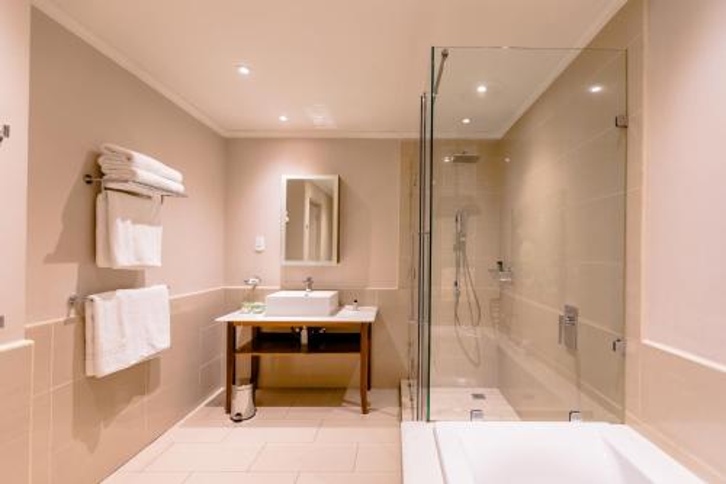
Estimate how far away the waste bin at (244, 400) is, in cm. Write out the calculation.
Edges: (242, 384), (242, 421)
Actual size ≈ 27.3 cm
Size in pixels = 421 − 384 = 37 px
Focal length ≈ 380 px
Distance from the camera = focal length × actual size / size in pixels = 380 × 27.3 / 37 = 280.4 cm
